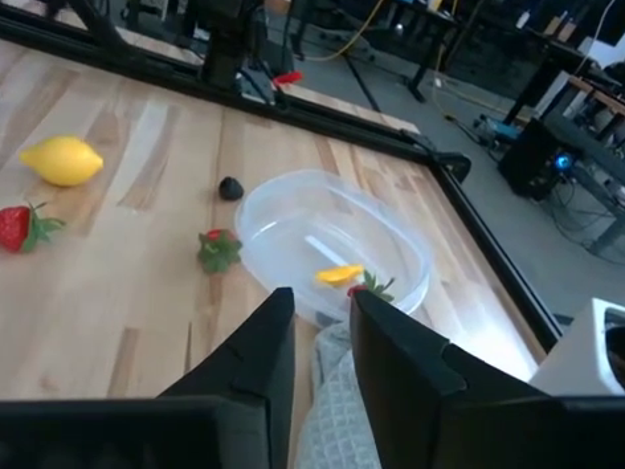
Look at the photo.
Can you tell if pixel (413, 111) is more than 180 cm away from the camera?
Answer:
yes
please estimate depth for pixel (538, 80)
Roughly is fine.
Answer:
388 cm
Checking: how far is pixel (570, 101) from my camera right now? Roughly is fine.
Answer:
365 cm
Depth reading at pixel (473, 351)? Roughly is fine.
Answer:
41 cm
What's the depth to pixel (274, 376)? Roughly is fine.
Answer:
6 cm
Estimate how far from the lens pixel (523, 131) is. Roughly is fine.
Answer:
352 cm
